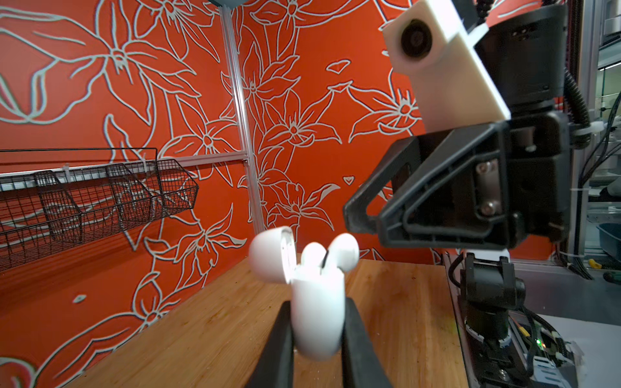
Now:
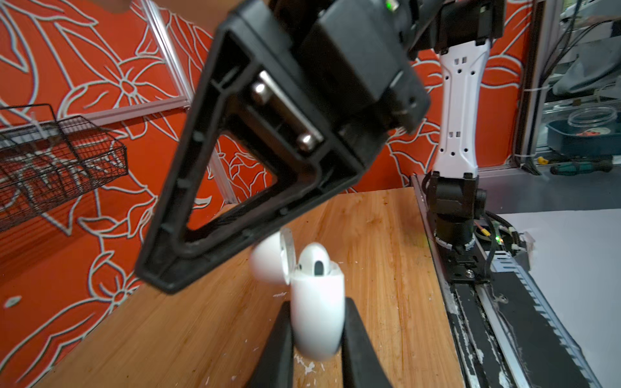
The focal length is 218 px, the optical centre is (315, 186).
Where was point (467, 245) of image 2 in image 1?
[501, 342]
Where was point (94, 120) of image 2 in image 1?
[180, 162]
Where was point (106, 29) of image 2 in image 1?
[205, 100]
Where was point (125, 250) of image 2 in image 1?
[168, 273]
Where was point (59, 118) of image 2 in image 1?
[158, 159]
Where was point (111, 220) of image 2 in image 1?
[166, 244]
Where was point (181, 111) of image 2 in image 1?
[240, 162]
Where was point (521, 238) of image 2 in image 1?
[567, 347]
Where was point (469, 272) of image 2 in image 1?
[502, 372]
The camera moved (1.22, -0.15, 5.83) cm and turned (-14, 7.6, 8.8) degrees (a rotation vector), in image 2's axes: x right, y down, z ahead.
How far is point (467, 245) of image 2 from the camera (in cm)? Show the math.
Match in image 1: (501, 342)
Lens distortion: small, but non-square pixels can throw off triangulation
Depth: about 41.0 cm
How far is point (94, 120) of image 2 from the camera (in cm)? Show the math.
Match in image 1: (180, 162)
Lens distortion: small
Corrected for the turn = (180, 162) rotated by (14, -7.6, -8.8) degrees = (121, 127)
Shift in x = 121 - 94 = 27 px
Pixels from centre = 121 - 315 = -194 px
Depth = (focal length * move right - pixels from centre * move ahead) / shift = (218 * 1.22 - (-194) * 5.83) / 27 = (265.96 - (-1131.02)) / 27 = 1396.98 / 27 = 51.7 cm
